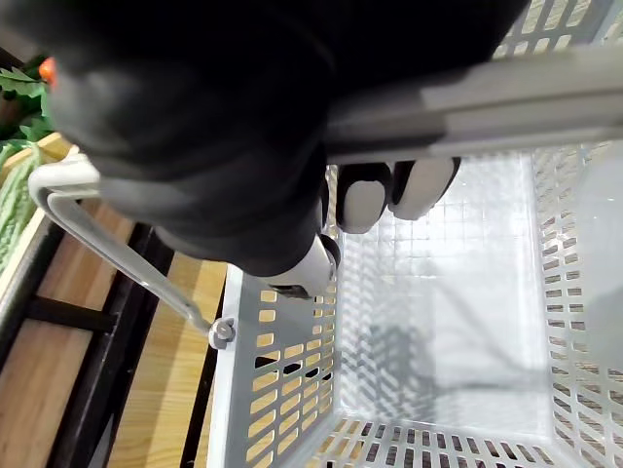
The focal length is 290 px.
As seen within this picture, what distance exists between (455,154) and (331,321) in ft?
0.921

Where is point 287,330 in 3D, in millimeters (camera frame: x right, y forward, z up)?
(-13, 233, -67)

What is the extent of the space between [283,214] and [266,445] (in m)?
0.218

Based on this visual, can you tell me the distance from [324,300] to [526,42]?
0.878 feet

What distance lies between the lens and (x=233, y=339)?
0.579 ft

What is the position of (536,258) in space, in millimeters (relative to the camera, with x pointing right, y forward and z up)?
(226, 284, -13)

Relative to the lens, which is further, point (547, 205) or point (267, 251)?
point (547, 205)

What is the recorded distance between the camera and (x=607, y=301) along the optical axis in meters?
0.197

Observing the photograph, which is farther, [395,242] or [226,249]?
[395,242]

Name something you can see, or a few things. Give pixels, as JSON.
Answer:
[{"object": "white basket", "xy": [282, 390]}]

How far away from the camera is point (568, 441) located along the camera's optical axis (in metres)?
0.233

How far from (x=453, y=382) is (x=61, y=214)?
1.082ft

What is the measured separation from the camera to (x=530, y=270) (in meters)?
0.285

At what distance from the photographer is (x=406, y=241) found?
0.321 meters

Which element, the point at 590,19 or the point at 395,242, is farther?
the point at 395,242

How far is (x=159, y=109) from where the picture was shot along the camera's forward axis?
0.132 ft

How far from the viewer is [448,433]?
27.1 cm

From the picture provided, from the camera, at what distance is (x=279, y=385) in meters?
0.220
